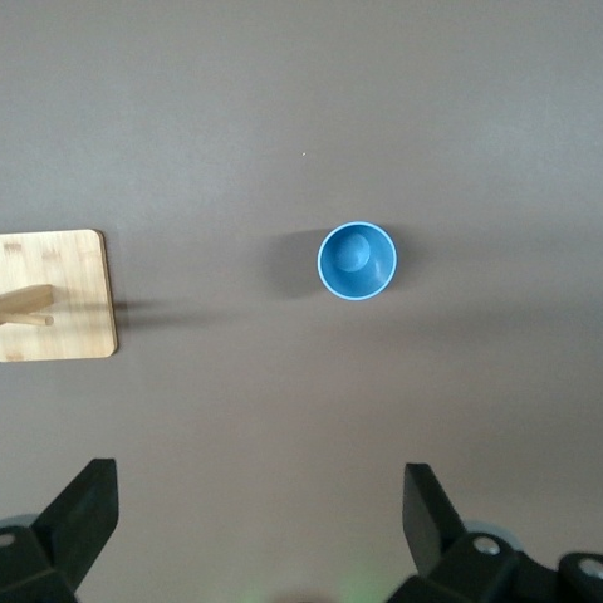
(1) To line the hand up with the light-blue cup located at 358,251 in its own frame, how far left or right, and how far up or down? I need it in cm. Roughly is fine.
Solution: Right: 9 cm; up: 9 cm.
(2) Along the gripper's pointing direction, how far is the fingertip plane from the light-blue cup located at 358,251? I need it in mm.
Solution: 429 mm.
